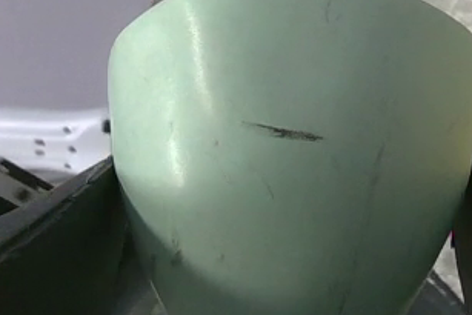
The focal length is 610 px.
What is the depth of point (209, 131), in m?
0.10
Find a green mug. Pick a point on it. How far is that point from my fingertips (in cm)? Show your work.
Where the fingertips would meet: at (287, 173), depth ≈ 14.9 cm
Green mug: at (295, 112), depth ≈ 10.3 cm
Ahead = object depth - fingertip depth = 10.3 - 14.9 = -4.6 cm
Right of the fingertips ≈ 0.3 cm
Down from the fingertips ≈ -1.6 cm
Straight-line distance = √(ahead² + right² + down²) = √((-4.6)² + 0.3² + (-1.6)²) = 4.9 cm
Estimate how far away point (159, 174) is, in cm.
10.9
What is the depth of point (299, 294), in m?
0.11
